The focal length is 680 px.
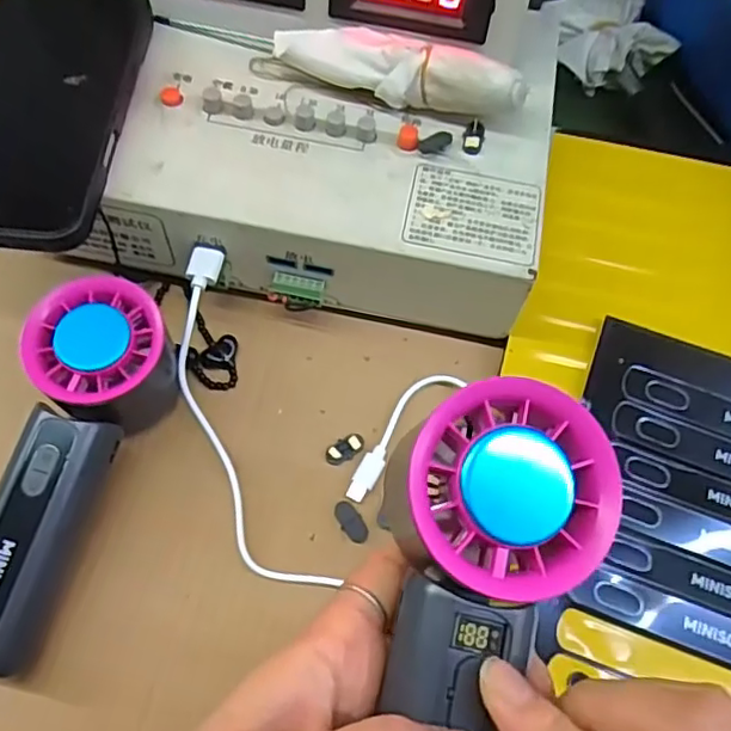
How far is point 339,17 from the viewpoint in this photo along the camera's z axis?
338 mm

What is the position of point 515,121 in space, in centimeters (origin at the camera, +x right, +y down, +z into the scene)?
(7.1, -11.6, 32.5)

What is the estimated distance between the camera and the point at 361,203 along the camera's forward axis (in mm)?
326

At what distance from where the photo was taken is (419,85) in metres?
0.318

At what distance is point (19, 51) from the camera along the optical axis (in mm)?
317

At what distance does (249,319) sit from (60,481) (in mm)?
108

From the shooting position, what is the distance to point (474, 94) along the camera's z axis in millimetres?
317

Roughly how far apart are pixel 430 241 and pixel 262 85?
0.114 metres

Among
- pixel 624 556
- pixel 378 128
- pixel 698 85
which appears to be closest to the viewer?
pixel 624 556

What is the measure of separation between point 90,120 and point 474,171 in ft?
0.592

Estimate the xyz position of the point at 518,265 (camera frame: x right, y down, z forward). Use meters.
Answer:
(0.074, -0.048, 0.330)

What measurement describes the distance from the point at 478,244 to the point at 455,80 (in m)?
0.075

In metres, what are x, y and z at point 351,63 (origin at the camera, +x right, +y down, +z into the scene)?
(-0.006, -0.140, 0.317)

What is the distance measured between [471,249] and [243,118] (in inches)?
4.93

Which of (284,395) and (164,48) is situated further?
(164,48)

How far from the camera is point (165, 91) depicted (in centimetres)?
32.9

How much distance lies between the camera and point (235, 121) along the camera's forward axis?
1.065 feet

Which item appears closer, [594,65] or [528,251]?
[528,251]

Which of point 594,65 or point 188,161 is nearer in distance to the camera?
point 188,161

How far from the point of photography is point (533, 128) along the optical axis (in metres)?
0.329

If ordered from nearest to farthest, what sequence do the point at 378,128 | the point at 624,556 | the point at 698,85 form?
the point at 624,556 → the point at 378,128 → the point at 698,85

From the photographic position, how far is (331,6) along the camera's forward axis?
13.19 inches

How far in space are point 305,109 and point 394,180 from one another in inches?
2.20
